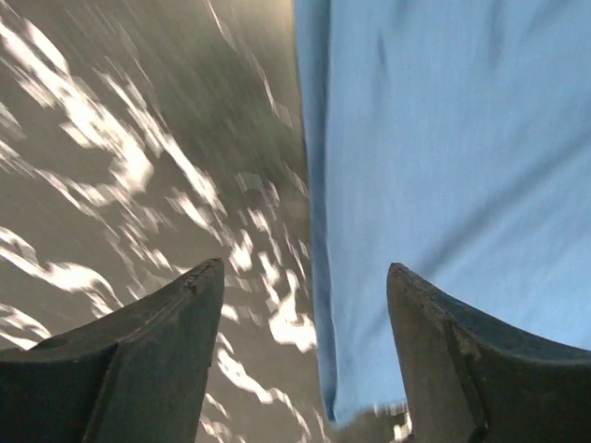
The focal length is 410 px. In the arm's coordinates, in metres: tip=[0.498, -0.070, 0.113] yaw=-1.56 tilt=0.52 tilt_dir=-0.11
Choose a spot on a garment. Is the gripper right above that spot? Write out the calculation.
Garment: pixel (508, 122)
Going straight down, the gripper lands at: (294, 199)
Error right in the image ≈ 0.116 m
Error up in the image ≈ 0.043 m
Image right, in the arm's axes = (cos(yaw), sin(yaw)) = (cos(-1.56), sin(-1.56)) = (0.011, -1.000)
Image up, in the arm's axes = (-sin(yaw), cos(yaw)) = (1.000, 0.011)
Move = error right × image right + error up × image up = 0.116 × (0.011, -1.000) + 0.043 × (1.000, 0.011) = (0.044, -0.116) m
Target = tip + move = (0.498, -0.070) + (0.044, -0.116) = (0.542, -0.186) m
Length of the move = √(0.044² + (-0.116)²) = 0.124 m
Lined up (within 0.02 m)? 0.124 ≥ 0.02, so no
